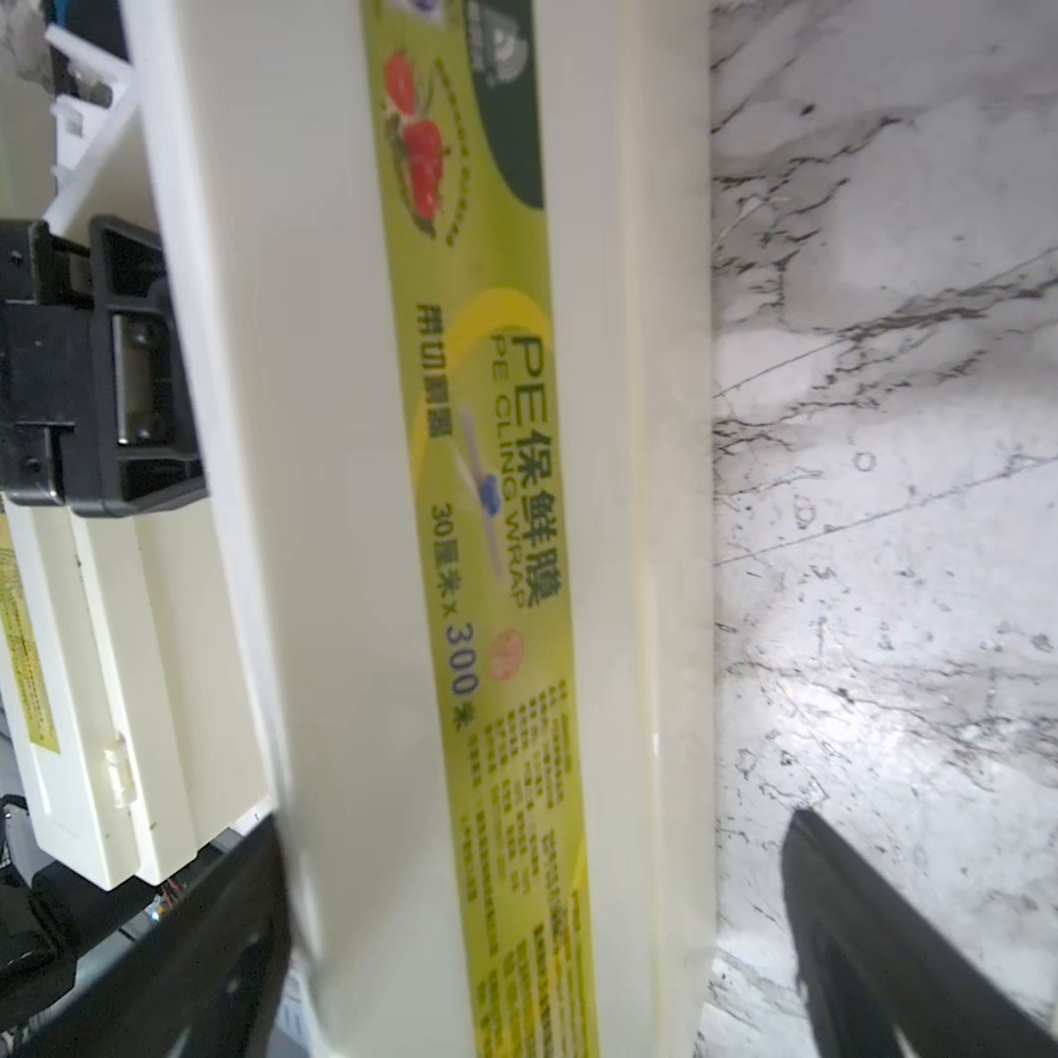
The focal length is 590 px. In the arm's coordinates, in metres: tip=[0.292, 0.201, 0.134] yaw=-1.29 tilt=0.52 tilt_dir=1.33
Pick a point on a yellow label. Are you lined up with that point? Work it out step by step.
Yellow label: pixel (16, 629)
Spot straight below the gripper: (718, 604)
Offset right in the picture ≈ -0.298 m
Offset up in the picture ≈ -0.037 m
Picture right, in the arm's axes = (cos(yaw), sin(yaw)) = (cos(-1.29), sin(-1.29)) = (0.277, -0.961)
Picture up, in the arm's axes = (-sin(yaw), cos(yaw)) = (0.961, 0.277)
Move = offset right · picture right + offset up · picture up = -0.298 · (0.277, -0.961) + (-0.037) · (0.961, 0.277) = (-0.118, 0.276) m
Goal = tip + move = (0.292, 0.201) + (-0.118, 0.276) = (0.174, 0.477) m
Length of the move = √((-0.118)² + 0.276²) = 0.300 m
Lined up (within 0.02 m)? 0.300 ≥ 0.02, so no
